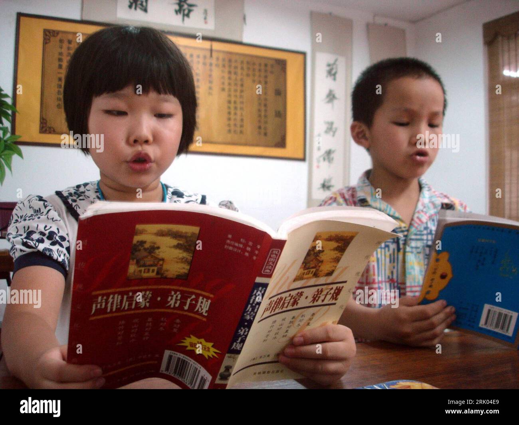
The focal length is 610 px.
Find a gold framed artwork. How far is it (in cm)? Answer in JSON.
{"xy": [220, 75], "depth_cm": 211.3}
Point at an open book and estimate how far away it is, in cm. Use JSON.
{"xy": [210, 287], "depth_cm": 52.8}
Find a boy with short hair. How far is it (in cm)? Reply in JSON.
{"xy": [397, 198], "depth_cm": 101.7}
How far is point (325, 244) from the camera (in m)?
0.58
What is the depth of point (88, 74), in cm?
71.6
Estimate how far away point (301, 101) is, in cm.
224.3
